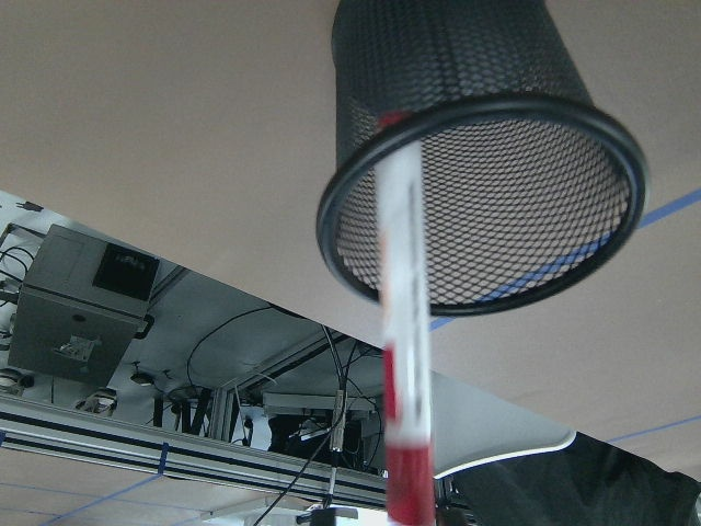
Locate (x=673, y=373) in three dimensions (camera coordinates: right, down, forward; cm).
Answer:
(30.4, 10.2, 47.8)

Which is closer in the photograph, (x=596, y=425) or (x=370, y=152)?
(x=370, y=152)

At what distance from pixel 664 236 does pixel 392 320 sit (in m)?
0.26

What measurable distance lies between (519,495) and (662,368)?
642 mm

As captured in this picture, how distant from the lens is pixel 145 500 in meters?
1.01

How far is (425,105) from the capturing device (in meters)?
0.13

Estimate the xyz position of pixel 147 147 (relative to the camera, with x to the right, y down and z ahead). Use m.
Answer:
(-0.100, -0.058, 0.249)

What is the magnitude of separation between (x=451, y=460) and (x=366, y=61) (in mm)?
1072

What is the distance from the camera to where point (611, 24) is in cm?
20.1

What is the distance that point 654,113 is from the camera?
23.6cm

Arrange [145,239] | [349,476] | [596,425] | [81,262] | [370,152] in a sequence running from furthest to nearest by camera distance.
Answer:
[81,262]
[349,476]
[596,425]
[145,239]
[370,152]

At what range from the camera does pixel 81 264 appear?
4.605 feet

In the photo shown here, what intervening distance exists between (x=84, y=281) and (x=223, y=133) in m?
1.32

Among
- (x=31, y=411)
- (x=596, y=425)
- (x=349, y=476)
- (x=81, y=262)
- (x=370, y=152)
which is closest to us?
(x=370, y=152)

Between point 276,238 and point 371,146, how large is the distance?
19.3 cm

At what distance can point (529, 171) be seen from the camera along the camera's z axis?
19.4 cm

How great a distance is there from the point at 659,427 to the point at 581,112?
639mm

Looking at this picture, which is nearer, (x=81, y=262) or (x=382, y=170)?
(x=382, y=170)

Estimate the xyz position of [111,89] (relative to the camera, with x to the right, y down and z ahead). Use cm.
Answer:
(-10.5, -7.7, 22.2)

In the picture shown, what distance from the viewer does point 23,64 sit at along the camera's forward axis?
21.2cm

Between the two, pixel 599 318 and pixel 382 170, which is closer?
pixel 382 170

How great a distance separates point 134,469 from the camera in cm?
83.2

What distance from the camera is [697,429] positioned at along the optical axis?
2.030ft
